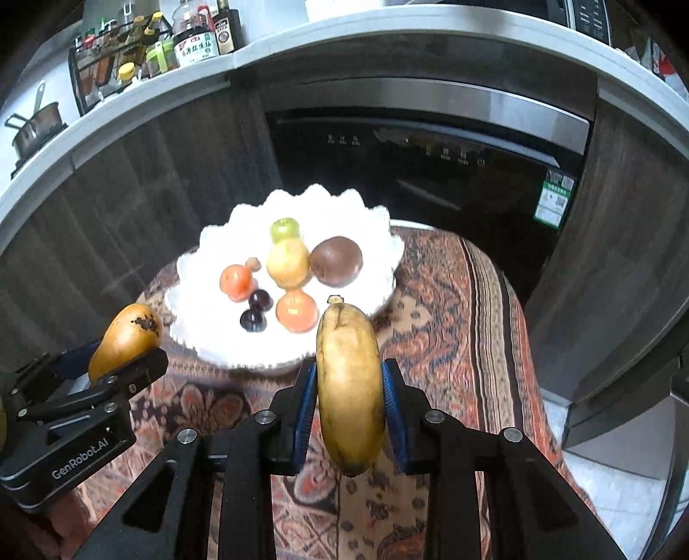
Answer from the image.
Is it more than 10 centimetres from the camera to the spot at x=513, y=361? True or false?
true
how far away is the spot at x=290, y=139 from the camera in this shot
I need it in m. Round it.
0.48 metres
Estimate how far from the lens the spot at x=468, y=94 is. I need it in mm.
248 millimetres
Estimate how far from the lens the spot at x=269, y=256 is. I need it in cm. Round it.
31 centimetres
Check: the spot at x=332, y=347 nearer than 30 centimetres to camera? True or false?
true
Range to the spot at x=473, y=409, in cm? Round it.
21 centimetres
